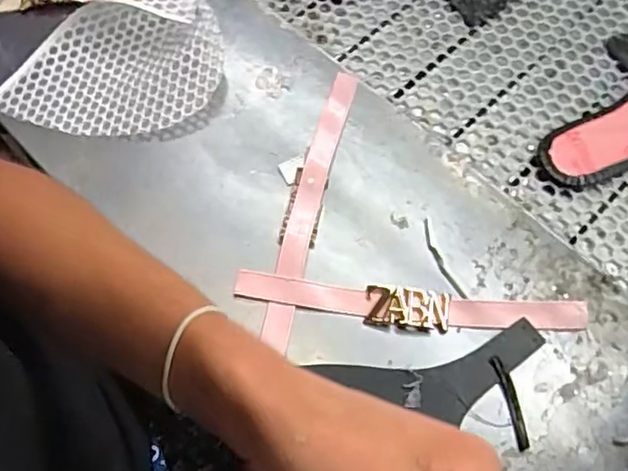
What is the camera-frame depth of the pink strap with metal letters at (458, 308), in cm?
43.2
